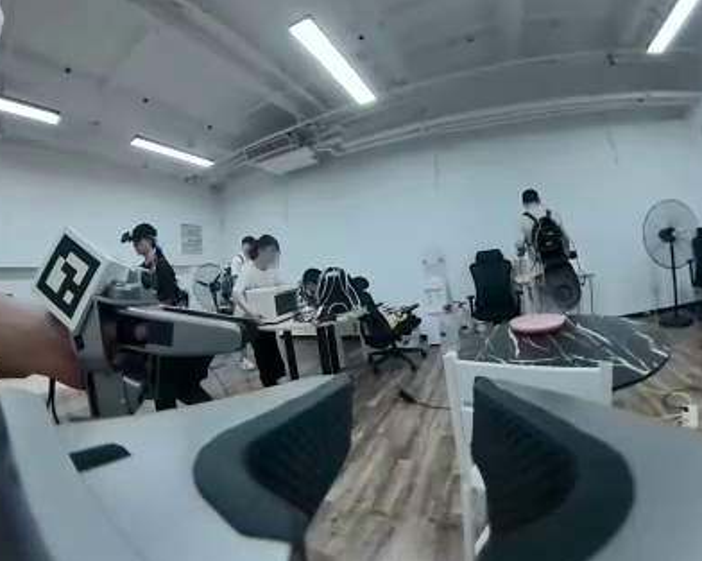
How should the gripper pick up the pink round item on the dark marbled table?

Grip it gently by its edge and keep it level as you lift it.

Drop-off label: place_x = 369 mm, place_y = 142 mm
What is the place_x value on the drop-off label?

369 mm

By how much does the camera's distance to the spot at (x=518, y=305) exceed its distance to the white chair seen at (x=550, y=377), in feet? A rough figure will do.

7 ft

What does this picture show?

It shows a room with white walls and a wood-look floor, where several people are standing near tables, seen from behind a pair of gripper jaws.

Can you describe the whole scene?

A gripper with dark pads fills the bottom of the view, and another device with a black and white square marker is on the left. Beyond them is a white-walled room with a wood-look floor, tables, chairs and standing fans. Several people are standing around, including one with a backpack near the back wall.

